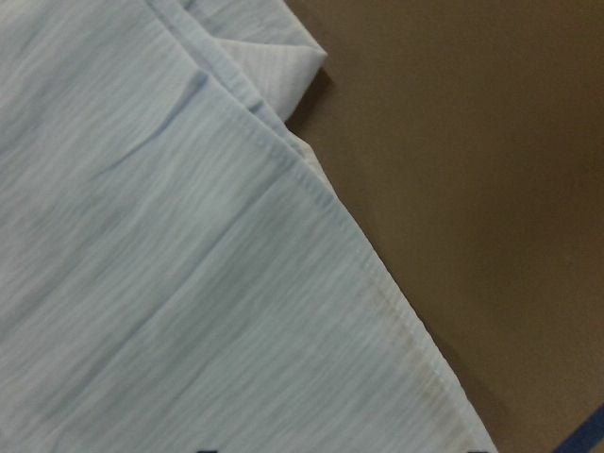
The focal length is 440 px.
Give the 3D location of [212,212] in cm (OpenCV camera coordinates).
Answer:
(-4.0, -0.5, 19.1)

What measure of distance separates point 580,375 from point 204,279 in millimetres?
164

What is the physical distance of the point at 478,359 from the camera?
7.23 inches

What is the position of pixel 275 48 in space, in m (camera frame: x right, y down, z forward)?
(-0.012, -0.078, 0.193)

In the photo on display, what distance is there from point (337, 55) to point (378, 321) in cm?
11.9

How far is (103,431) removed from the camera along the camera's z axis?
0.185 meters

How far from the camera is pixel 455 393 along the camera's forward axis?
7.14 inches

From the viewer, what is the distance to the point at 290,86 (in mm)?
192

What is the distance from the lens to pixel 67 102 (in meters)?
0.197

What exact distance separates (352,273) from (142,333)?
9.4 centimetres

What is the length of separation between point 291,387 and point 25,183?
146mm

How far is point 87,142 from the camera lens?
195 millimetres

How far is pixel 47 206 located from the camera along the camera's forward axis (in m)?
0.191

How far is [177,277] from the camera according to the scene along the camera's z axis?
18.9cm

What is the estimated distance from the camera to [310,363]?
0.184 m

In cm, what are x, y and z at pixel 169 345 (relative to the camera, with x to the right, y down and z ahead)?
(-5.7, 5.1, 18.6)

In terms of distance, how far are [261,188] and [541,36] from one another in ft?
0.464

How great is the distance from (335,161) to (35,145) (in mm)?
134
